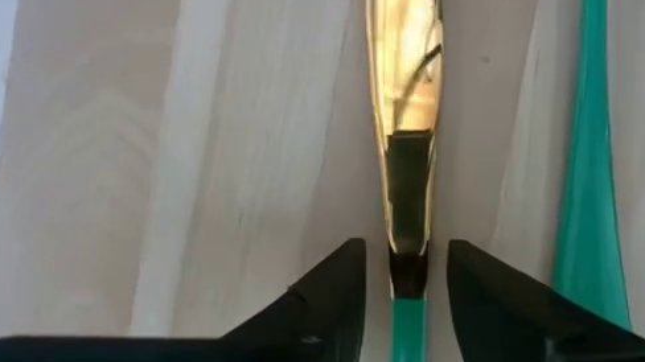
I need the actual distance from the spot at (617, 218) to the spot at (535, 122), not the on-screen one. 33 mm
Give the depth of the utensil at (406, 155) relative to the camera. 104 mm
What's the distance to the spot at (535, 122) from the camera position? 108 mm
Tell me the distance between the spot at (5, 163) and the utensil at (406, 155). 116 mm
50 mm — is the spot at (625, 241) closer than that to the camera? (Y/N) N
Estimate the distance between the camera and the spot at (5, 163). 131 mm
